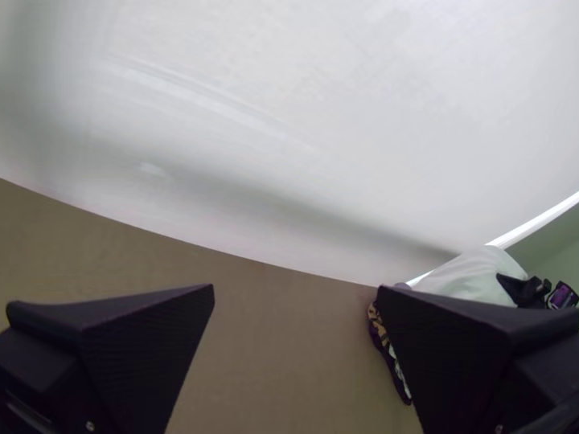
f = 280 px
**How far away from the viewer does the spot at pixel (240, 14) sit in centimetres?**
23.1

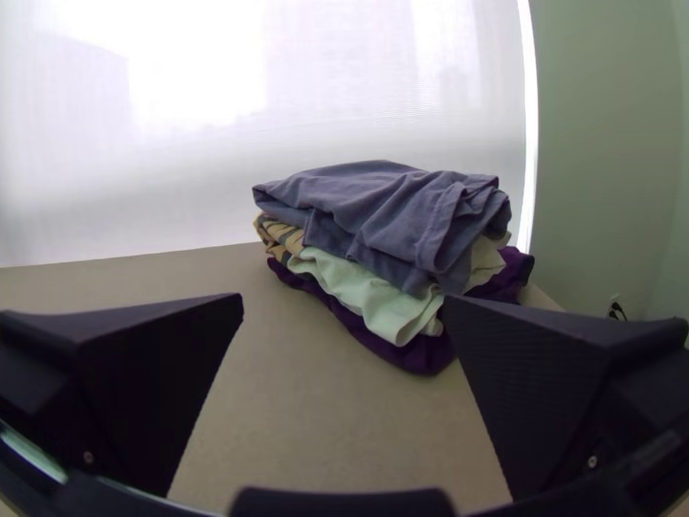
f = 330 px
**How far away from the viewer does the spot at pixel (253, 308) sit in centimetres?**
36.7

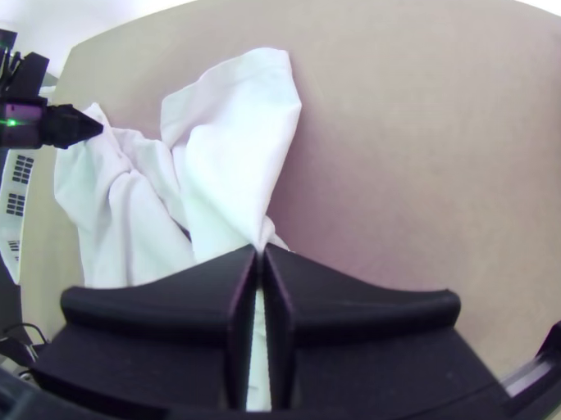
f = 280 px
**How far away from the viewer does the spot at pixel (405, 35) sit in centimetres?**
19.8

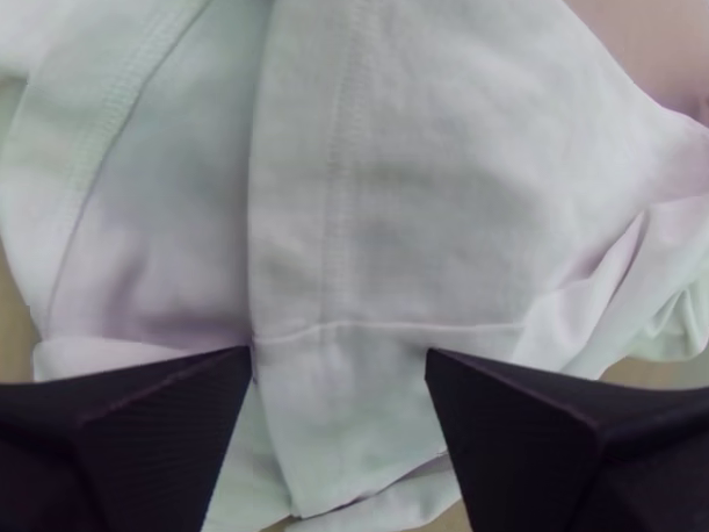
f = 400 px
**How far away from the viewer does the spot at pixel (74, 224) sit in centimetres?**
8.9

